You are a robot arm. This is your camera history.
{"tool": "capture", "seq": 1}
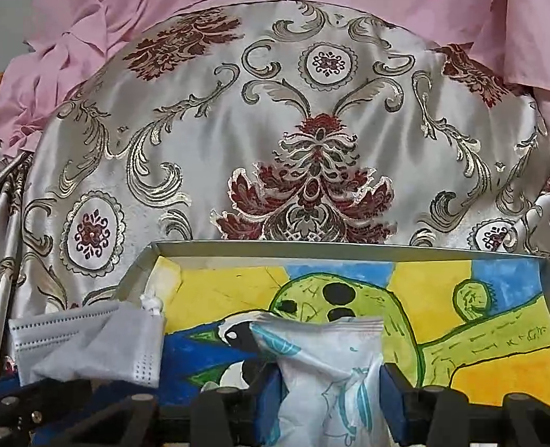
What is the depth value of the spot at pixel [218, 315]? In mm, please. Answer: 288
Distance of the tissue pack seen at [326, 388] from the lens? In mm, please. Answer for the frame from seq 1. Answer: 122
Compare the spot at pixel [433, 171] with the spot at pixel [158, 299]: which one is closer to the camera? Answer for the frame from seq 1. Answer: spot at pixel [158, 299]
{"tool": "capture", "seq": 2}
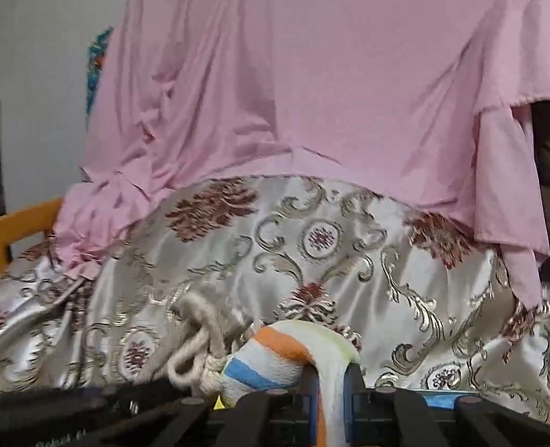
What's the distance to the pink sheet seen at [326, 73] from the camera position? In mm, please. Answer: 874
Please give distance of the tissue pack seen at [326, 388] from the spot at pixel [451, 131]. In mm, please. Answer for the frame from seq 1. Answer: 326
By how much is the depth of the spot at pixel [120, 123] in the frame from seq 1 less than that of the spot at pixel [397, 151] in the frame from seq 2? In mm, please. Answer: 469
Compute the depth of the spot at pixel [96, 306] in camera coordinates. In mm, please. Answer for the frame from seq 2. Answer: 503
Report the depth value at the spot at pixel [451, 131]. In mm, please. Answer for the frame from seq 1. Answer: 362
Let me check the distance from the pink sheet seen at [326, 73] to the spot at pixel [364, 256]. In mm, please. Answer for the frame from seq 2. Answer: 549
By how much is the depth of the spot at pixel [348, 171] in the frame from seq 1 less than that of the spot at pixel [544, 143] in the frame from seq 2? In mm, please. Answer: 197
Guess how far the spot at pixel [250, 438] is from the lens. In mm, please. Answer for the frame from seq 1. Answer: 82
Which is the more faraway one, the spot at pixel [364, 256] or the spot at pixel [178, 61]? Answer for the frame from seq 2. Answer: spot at pixel [178, 61]
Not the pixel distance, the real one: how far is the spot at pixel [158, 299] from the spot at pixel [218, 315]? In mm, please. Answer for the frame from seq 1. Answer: 49
